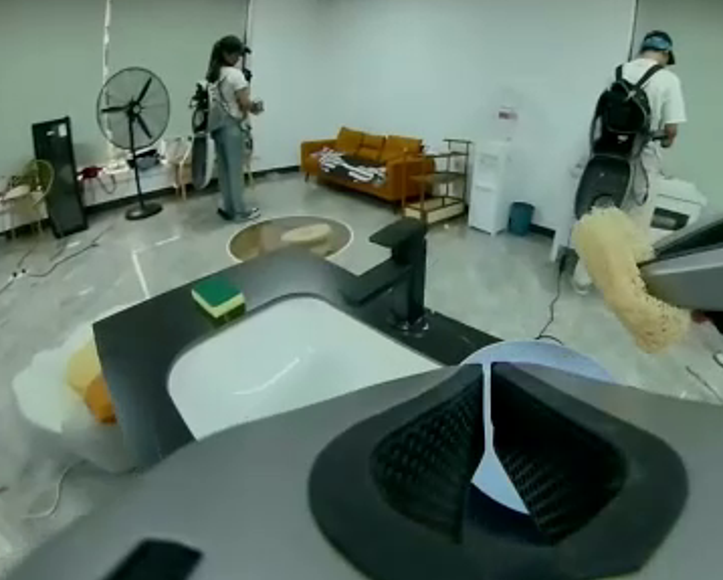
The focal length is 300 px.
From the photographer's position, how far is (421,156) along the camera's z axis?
287.2 centimetres

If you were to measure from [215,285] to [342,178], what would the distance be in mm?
3130

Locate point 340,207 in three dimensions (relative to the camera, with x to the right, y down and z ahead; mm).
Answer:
(-248, -858, 3243)

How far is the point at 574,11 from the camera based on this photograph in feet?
4.634

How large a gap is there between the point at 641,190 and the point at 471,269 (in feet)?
4.277

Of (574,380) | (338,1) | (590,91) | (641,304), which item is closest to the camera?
(574,380)

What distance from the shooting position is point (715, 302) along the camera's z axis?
0.284 ft

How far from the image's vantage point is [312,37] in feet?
12.052

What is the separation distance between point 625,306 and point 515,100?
2.934 m

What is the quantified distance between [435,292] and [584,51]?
7.803ft

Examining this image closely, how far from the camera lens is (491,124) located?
7.517 feet

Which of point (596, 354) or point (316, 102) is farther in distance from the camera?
point (316, 102)

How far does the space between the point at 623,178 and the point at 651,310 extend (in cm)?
168.4

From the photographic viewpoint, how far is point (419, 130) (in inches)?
122.26

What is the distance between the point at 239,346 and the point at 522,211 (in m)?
2.654

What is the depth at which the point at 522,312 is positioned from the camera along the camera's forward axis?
1.685m

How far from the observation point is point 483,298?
1.848 metres

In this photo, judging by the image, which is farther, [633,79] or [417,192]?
[417,192]

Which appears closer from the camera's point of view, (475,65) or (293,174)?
(475,65)

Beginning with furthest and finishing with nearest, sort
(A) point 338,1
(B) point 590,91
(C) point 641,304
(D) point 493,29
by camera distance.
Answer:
1. (A) point 338,1
2. (D) point 493,29
3. (B) point 590,91
4. (C) point 641,304

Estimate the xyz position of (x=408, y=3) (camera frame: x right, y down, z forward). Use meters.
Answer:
(0.268, -3.219, 2.540)

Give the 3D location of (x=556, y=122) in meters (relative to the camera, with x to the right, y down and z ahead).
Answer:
(1.615, -1.437, 1.971)

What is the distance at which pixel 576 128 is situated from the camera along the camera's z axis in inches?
73.36
